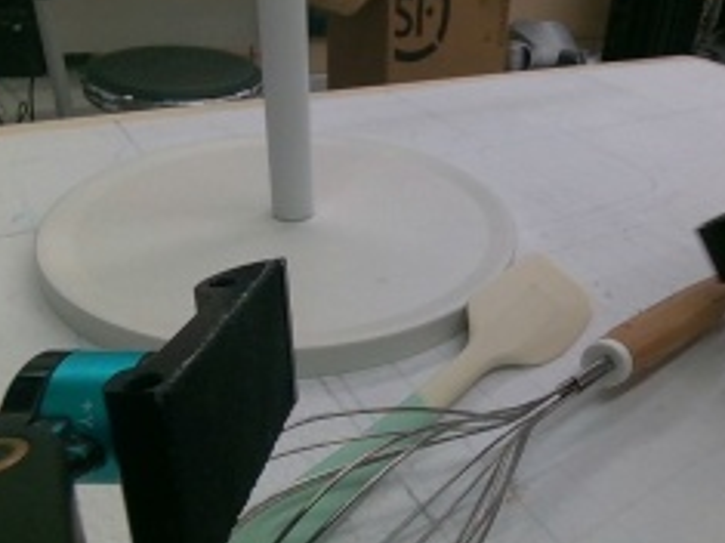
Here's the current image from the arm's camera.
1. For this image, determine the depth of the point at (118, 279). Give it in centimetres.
27.3 cm
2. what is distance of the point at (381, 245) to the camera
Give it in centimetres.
29.8 cm
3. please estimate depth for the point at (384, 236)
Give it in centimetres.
30.6 cm
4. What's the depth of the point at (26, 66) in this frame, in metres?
2.419 m
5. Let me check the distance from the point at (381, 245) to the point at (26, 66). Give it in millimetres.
2490 mm
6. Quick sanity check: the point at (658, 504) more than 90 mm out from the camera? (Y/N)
Y
